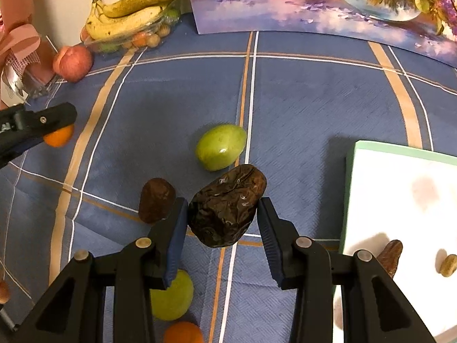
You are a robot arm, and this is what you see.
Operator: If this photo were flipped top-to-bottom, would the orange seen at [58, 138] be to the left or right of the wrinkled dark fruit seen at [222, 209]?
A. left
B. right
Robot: A. left
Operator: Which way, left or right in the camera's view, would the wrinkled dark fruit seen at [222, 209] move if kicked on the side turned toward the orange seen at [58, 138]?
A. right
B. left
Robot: A. right
